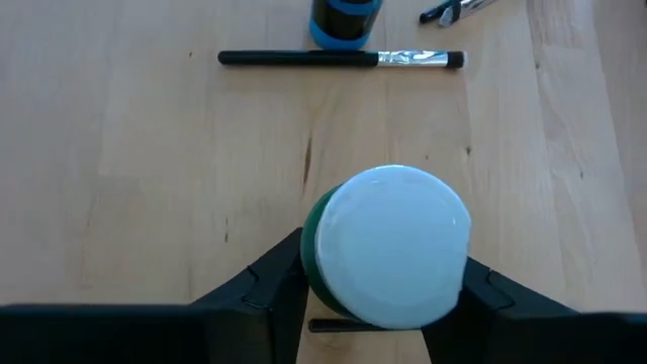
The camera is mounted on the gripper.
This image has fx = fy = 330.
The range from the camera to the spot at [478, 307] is 0.062 m.
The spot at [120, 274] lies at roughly 0.142 m from the camera.
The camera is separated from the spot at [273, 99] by 0.169 m.
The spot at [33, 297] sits 0.136 m from the camera.
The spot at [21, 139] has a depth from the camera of 0.148 m.
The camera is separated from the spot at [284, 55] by 0.168 m.
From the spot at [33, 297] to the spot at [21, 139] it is 0.071 m.
